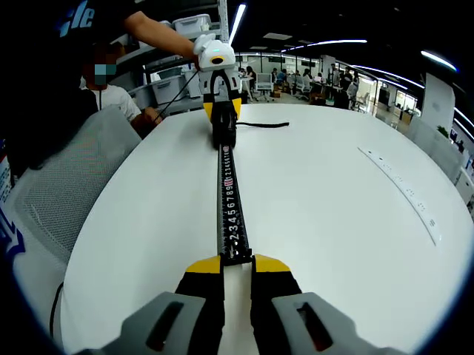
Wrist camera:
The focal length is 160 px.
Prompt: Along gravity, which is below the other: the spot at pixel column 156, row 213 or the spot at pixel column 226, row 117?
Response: the spot at pixel column 156, row 213

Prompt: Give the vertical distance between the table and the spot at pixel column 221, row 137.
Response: 0.026 m

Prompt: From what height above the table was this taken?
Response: 0.140 m

